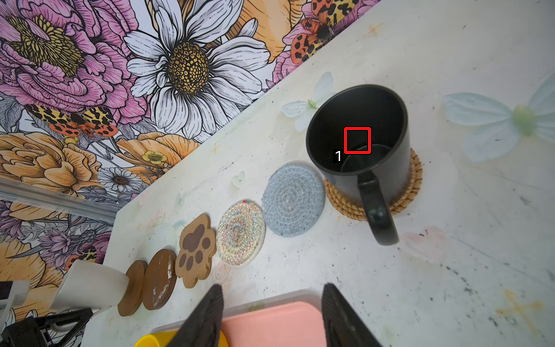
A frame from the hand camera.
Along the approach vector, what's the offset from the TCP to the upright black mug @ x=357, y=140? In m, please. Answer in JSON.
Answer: {"estimate_m": 0.165}
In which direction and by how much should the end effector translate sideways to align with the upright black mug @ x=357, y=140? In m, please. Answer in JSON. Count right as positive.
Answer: {"right_m": 0.105}
